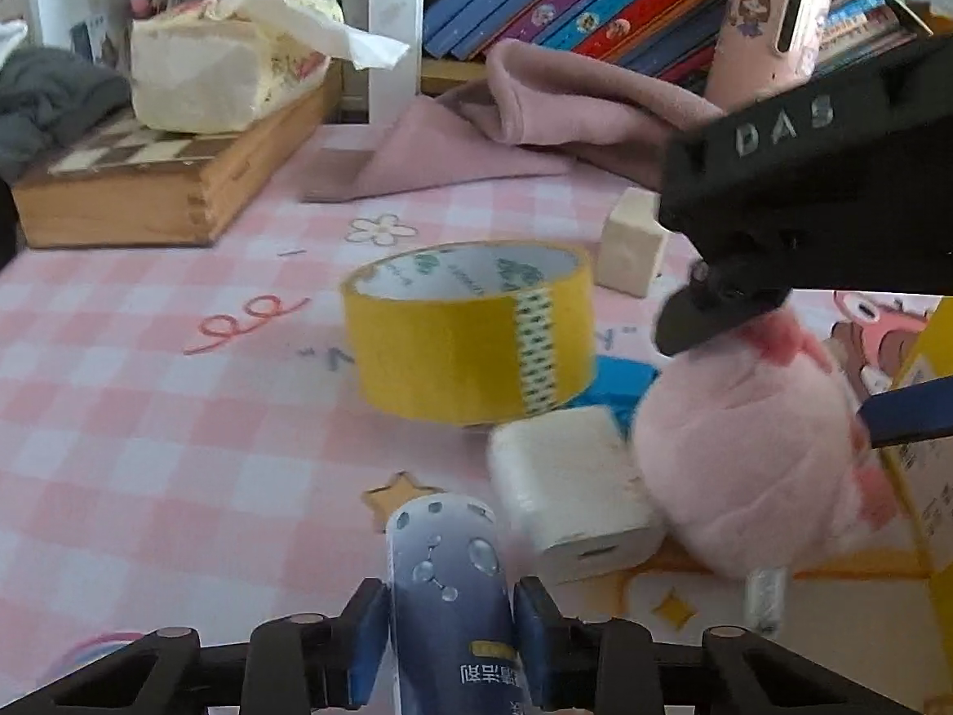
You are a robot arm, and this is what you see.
(1) To nest the tape roll onto the pale wooden block at (632, 244), which horizontal direction must the tape roll move as the camera sees it: left or right?
[a] right [b] left
Solution: [a]
(2) If the image were mirrored left-to-right, which side would the pale wooden block at (632, 244) be on relative to the tape roll, right or left?
[a] left [b] right
Solution: [a]
(3) Is it false that the pale wooden block at (632, 244) is closer to the camera than the tape roll?
[a] yes [b] no
Solution: [a]
